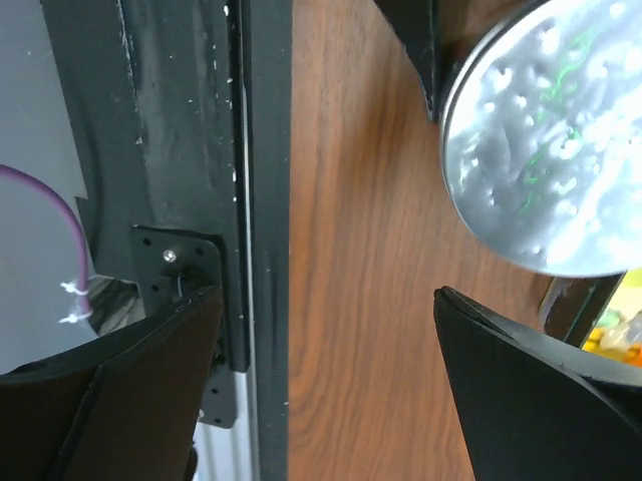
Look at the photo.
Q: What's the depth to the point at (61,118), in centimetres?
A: Somewhere near 25.2 centimeters.
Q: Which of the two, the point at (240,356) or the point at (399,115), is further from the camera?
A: The point at (240,356) lies farther out.
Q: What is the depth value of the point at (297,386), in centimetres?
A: 33.2 centimeters from the camera.
